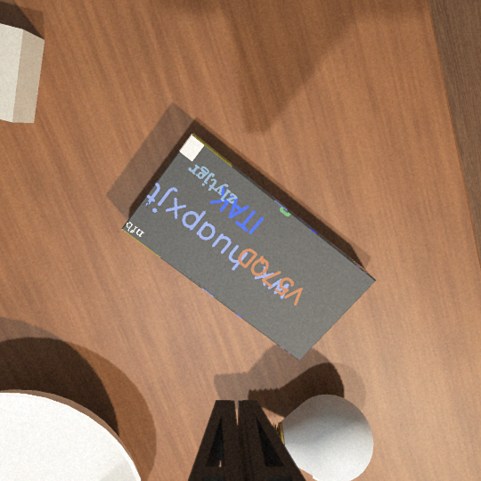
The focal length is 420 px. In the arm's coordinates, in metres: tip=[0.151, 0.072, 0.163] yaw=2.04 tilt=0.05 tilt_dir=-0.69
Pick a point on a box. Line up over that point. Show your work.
Box: at (247, 248)
Where the gripper would land: (229, 262)
Offset right in the image ≈ 0.012 m
Offset up in the image ≈ 0.010 m
Image right, in the arm's axes = (cos(yaw), sin(yaw)) = (cos(2.04), sin(2.04)) = (-0.452, 0.892)
Image up, in the arm's axes = (-sin(yaw), cos(yaw)) = (-0.892, -0.452)
Move = offset right * image right + offset up * image up = 0.012 * (-0.452, 0.892) + 0.010 * (-0.892, -0.452) = (-0.014, 0.006) m
New position = tip + move = (0.151, 0.072) + (-0.014, 0.006) = (0.137, 0.078) m
Length of the move = sqrt((-0.014)^2 + 0.006^2) = 0.015 m
Lined up already (within 0.02 m)? 0.015 < 0.02, so yes
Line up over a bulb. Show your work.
Bulb: at (328, 437)
Where the gripper would land: (229, 262)
Offset right in the image ≈ 0.067 m
Offset up in the image ≈ -0.111 m
Image right, in the arm's axes = (cos(yaw), sin(yaw)) = (cos(2.04), sin(2.04)) = (-0.452, 0.892)
Image up, in the arm's axes = (-sin(yaw), cos(yaw)) = (-0.892, -0.452)
Move = offset right * image right + offset up * image up = 0.067 * (-0.452, 0.892) + (-0.111) * (-0.892, -0.452) = (0.069, 0.110) m
New position = tip + move = (0.151, 0.072) + (0.069, 0.110) = (0.220, 0.182) m
Length of the move = sqrt(0.069^2 + 0.110^2) = 0.130 m
Lined up already (within 0.02 m)? 0.130 >= 0.02, so no
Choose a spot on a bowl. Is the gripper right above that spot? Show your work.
Bowl: at (19, 442)
Where the gripper would land: (229, 262)
Offset right in the image ≈ -0.171 m
Offset up in the image ≈ -0.165 m
Image right, in the arm's axes = (cos(yaw), sin(yaw)) = (cos(2.04), sin(2.04)) = (-0.452, 0.892)
Image up, in the arm's axes = (-sin(yaw), cos(yaw)) = (-0.892, -0.452)
Move = offset right * image right + offset up * image up = -0.171 * (-0.452, 0.892) + (-0.165) * (-0.892, -0.452) = (0.224, -0.078) m
New position = tip + move = (0.151, 0.072) + (0.224, -0.078) = (0.375, -0.006) m
Length of the move = sqrt(0.224^2 + (-0.078)^2) = 0.237 m
Lined up (within 0.02 m)? 0.237 >= 0.02, so no
